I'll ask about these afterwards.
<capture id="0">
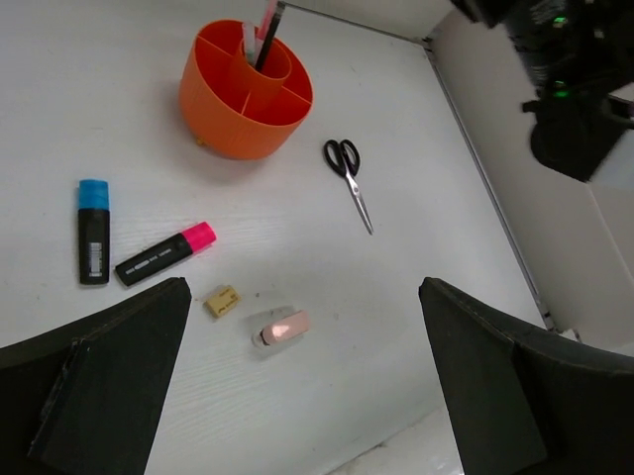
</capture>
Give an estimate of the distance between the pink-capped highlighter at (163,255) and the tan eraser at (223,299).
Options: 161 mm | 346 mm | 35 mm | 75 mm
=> 75 mm
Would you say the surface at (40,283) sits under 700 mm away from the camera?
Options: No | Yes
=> Yes
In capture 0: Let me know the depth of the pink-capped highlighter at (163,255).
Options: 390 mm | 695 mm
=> 390 mm
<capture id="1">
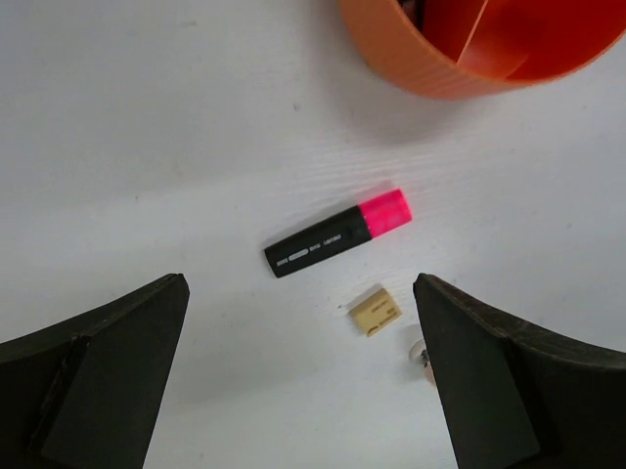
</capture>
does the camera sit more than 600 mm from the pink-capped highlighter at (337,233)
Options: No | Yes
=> No
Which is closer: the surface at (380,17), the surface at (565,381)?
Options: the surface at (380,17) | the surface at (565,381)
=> the surface at (565,381)
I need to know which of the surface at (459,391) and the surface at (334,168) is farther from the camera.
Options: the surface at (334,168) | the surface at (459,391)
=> the surface at (334,168)
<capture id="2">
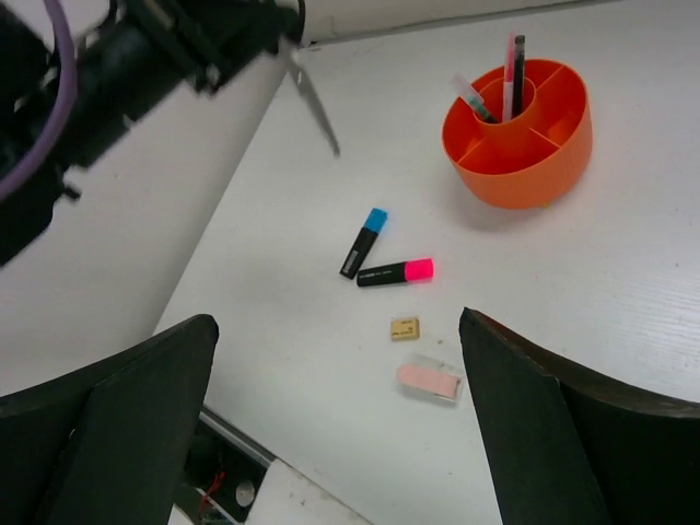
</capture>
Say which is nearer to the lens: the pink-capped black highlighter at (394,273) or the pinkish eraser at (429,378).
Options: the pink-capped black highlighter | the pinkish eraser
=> the pinkish eraser
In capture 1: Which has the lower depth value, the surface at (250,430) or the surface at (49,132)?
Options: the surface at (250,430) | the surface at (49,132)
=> the surface at (49,132)
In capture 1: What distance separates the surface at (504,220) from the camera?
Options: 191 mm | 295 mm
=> 295 mm
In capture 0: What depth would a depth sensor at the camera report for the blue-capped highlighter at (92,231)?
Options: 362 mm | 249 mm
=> 362 mm
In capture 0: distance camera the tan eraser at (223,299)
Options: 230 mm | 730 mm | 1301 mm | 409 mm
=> 409 mm
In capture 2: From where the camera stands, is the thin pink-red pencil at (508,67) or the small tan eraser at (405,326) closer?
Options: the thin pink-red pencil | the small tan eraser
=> the thin pink-red pencil
